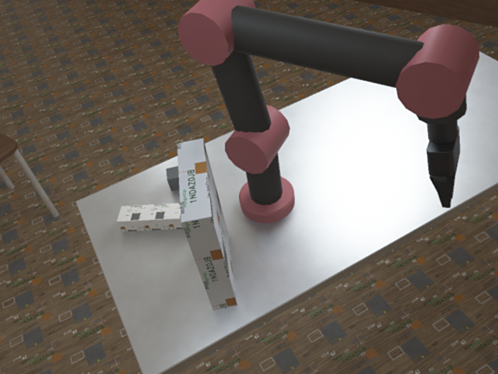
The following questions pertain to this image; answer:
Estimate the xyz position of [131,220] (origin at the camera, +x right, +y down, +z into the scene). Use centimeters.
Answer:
(-26.7, 7.5, 111.3)

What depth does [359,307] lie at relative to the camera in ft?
6.04

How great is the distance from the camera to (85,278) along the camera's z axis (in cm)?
210.2

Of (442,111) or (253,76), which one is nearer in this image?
(442,111)

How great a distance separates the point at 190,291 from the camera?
1.00 meters

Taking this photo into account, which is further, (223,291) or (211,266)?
(223,291)

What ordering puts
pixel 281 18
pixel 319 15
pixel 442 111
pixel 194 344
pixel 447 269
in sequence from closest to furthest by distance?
pixel 442 111 < pixel 281 18 < pixel 194 344 < pixel 447 269 < pixel 319 15

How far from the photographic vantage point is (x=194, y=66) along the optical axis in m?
3.15

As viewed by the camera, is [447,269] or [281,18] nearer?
[281,18]

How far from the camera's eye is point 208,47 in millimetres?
815

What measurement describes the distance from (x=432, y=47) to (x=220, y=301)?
58.5cm

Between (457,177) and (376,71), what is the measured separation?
19.79 inches

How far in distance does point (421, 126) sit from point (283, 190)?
42.1 cm

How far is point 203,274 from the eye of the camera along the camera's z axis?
0.88m

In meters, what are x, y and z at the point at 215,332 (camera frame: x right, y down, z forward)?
(-0.063, 0.278, 0.936)

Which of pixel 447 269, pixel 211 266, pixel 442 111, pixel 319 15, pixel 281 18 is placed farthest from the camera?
pixel 319 15

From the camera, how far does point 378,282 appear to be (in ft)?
6.25

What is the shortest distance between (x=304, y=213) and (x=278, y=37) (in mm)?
455

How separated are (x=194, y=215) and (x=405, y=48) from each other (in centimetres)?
40.7

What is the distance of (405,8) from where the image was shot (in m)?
3.27

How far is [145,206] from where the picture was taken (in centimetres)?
113.8

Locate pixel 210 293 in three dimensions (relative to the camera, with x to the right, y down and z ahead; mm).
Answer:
(-73, 201, 923)

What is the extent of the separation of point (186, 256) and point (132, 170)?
1563mm
